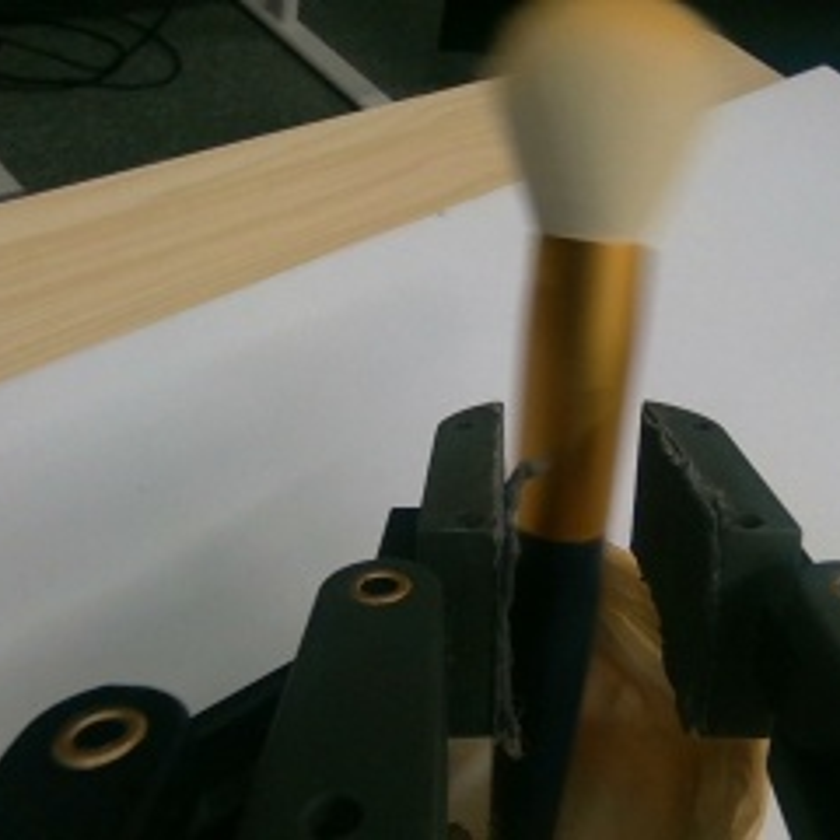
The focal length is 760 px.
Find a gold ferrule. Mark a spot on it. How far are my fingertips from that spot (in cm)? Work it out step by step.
Where the fingertips would meet: at (572, 470), depth: about 11.4 cm
Gold ferrule: at (586, 278), depth: about 8.1 cm
Forward = object depth - fingertip depth = 8.1 - 11.4 = -3.3 cm
Right of the fingertips: about -0.1 cm
Down from the fingertips: about -2.3 cm
Distance = sqrt(forward^2 + right^2 + down^2) = sqrt((-3.3)^2 + (-0.1)^2 + (-2.3)^2) = 4.0 cm
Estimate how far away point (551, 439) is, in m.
0.087
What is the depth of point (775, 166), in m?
0.429
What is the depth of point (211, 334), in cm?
24.2
